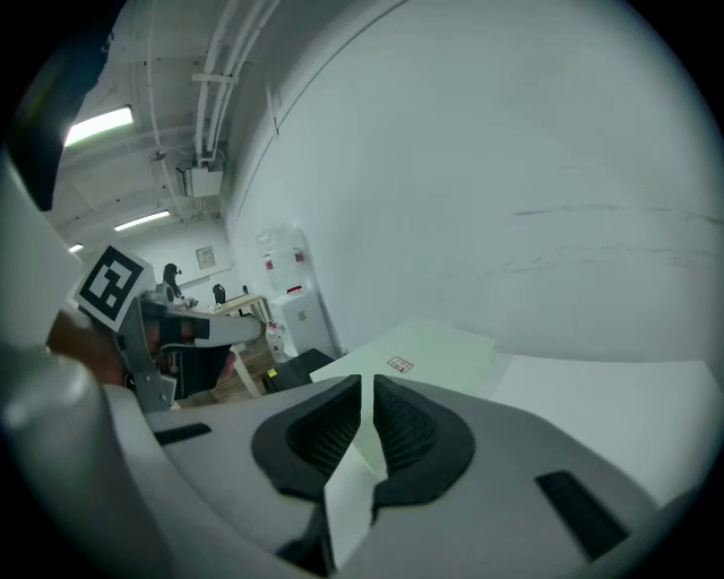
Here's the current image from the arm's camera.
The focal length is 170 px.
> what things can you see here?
gripper jaws, water dispenser, marker tag, pale green sheet, ceiling lights
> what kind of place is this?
it looks like an indoor workspace with white walls and pipes along the ceiling.
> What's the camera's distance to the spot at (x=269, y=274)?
That's 1.08 metres.
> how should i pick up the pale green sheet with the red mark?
pinch it gently by an edge
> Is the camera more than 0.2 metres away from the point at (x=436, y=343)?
yes
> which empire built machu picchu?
the inca empire built machu picchu in the 15th century.
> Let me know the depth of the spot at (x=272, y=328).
1.75 metres from the camera.
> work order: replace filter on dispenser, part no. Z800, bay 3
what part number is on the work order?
the part number is Z800.
